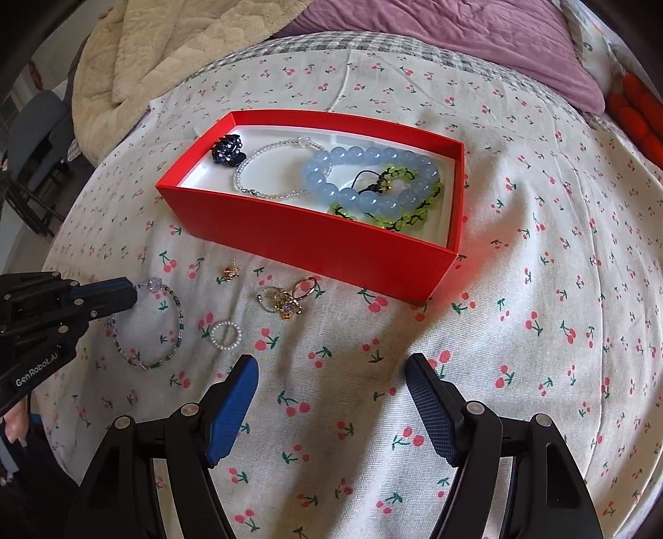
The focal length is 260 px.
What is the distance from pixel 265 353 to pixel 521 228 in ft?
0.629

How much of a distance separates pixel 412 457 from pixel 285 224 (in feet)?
0.428

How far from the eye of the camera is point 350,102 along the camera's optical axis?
229mm

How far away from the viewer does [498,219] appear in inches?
6.02

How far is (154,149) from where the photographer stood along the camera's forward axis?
24.4cm

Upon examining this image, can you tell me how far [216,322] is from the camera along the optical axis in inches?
5.92

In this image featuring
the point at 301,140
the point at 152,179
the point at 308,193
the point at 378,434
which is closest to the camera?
the point at 378,434

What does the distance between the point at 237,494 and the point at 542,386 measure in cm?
19.3

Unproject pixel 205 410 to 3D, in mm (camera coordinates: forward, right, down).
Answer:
(71, -42, 39)

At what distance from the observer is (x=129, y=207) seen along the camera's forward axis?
0.202m

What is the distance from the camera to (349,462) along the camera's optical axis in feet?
0.347

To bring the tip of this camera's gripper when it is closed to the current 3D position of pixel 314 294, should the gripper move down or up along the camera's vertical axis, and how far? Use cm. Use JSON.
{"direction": "up", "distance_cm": 3.4}

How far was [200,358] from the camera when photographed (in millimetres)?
142

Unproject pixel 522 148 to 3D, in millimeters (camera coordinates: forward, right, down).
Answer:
(168, 185, -140)

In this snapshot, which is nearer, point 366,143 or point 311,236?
point 311,236

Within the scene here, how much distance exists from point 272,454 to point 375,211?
0.142m

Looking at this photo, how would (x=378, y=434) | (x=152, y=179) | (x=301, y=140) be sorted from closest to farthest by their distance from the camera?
(x=378, y=434) < (x=301, y=140) < (x=152, y=179)

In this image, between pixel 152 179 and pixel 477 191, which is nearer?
pixel 477 191

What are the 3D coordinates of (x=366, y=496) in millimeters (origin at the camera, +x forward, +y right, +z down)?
(90, 16, 95)

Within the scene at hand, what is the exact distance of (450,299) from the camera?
132mm

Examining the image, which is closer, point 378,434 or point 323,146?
point 378,434

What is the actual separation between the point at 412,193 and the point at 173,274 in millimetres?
173

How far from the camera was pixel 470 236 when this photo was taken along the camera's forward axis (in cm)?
15.5

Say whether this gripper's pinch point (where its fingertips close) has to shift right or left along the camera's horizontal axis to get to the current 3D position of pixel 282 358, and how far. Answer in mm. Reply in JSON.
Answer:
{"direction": "left", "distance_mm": 29}

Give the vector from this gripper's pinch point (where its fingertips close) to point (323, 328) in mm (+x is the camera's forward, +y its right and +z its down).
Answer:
(13, -6, -16)

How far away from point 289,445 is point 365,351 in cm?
6.8

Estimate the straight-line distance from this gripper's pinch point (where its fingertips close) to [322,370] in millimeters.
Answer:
11
